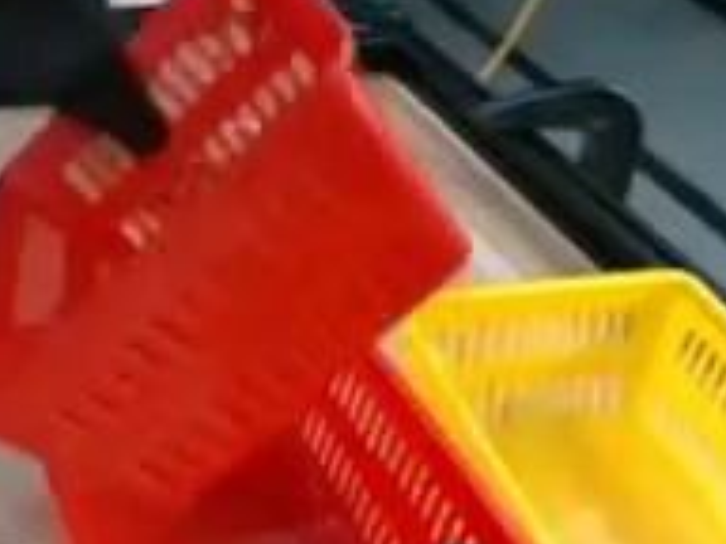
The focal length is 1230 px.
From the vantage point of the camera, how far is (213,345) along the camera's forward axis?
32.2cm

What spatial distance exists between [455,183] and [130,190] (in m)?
0.311

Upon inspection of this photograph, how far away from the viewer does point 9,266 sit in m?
0.330

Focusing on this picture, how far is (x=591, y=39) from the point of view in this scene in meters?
3.449

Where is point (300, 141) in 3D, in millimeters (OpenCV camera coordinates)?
(-16, -31, 302)

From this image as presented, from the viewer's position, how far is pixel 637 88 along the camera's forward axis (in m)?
3.179

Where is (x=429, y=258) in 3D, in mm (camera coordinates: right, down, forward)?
(14, -3, 311)

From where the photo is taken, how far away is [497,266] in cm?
55.9

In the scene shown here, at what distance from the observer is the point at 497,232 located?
58.3 cm

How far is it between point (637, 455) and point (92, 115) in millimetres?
238

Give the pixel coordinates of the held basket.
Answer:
(187, 239)

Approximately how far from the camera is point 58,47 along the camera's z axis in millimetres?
314

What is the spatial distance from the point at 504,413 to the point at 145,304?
17.6 cm

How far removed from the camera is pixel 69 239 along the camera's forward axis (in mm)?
329
